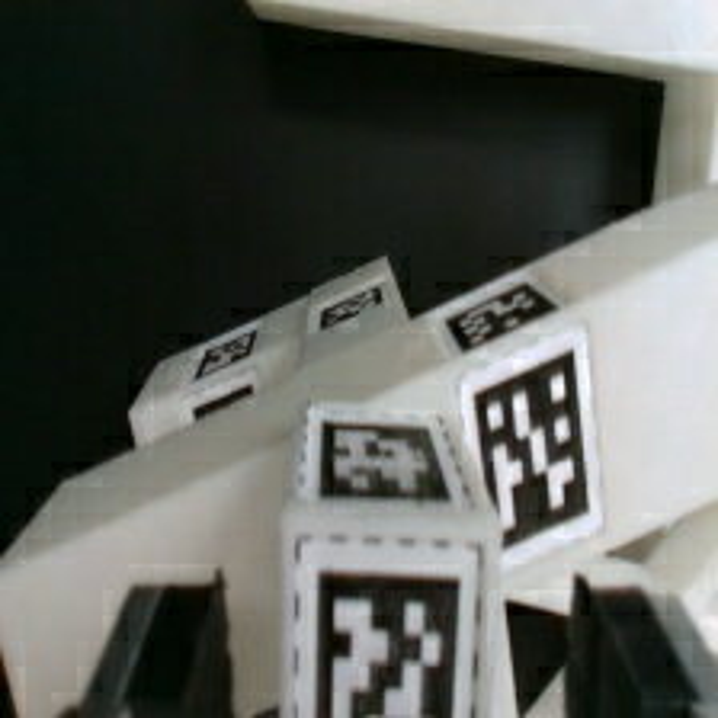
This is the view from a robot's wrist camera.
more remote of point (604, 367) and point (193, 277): point (193, 277)
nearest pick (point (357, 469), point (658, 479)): point (357, 469)
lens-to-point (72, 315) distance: 8 inches
